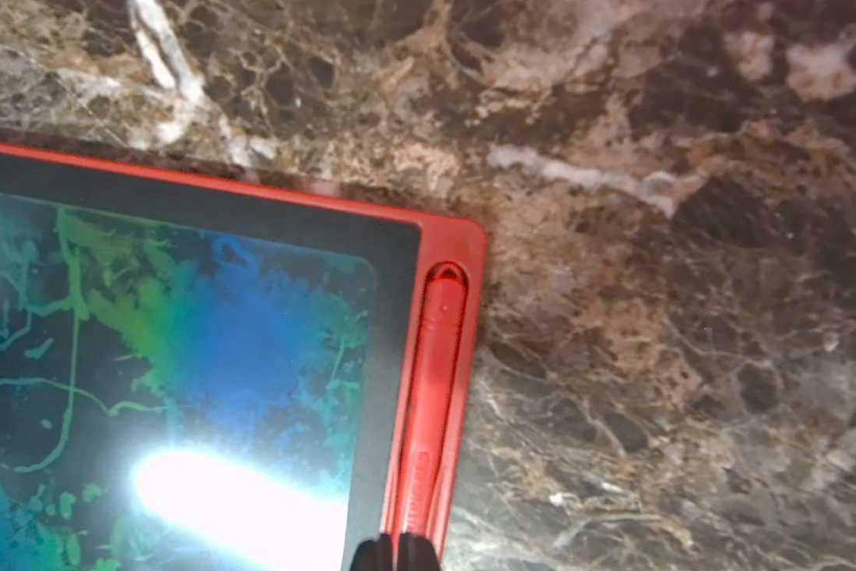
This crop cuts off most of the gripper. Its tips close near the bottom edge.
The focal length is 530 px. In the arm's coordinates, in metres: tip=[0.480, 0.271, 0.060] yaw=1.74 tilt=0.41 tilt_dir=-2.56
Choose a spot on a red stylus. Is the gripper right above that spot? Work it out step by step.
Red stylus: at (436, 347)
Going straight down, the gripper lands at: (414, 471)
Gap right in the image ≈ 0.006 m
Gap up in the image ≈ 0.029 m
Image right, in the arm's axes = (cos(yaw), sin(yaw)) = (cos(1.74), sin(1.74)) = (-0.168, 0.986)
Image up, in the arm's axes = (-sin(yaw), cos(yaw)) = (-0.986, -0.168)
Move = gap right × image right + gap up × image up = 0.006 × (-0.168, 0.986) + 0.029 × (-0.986, -0.168) = (-0.030, 0.001) m
New position = tip + move = (0.480, 0.271) + (-0.030, 0.001) = (0.450, 0.272) m
Length of the move = √((-0.030)² + 0.001²) = 0.030 m
Lined up (within 0.02 m)? 0.030 ≥ 0.02, so no
